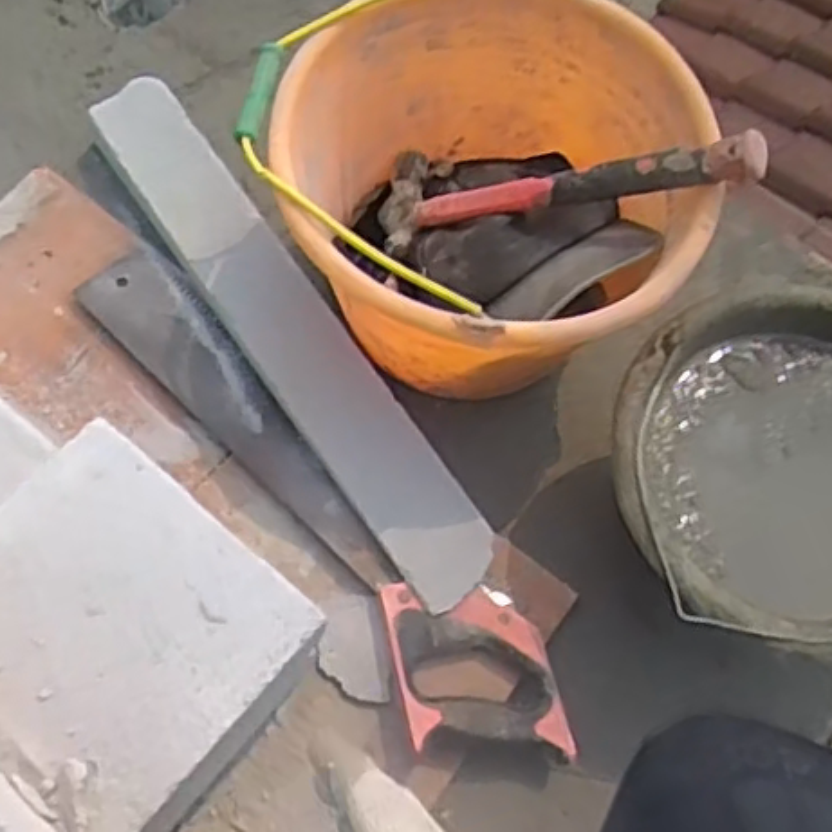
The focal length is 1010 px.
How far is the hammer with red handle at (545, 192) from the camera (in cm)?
74.6
